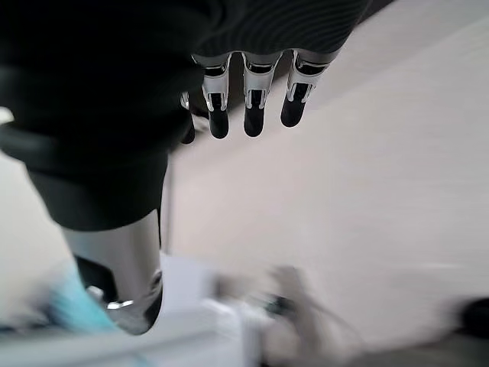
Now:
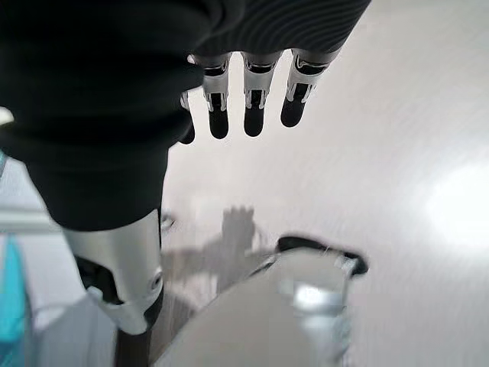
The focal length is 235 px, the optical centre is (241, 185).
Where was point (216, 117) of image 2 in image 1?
on the gripper
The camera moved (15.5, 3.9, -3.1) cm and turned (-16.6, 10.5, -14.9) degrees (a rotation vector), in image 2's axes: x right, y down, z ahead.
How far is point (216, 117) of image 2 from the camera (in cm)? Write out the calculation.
Same point in image 1: it moves with the camera, so can't triangulate
Depth ≈ 15.1 cm
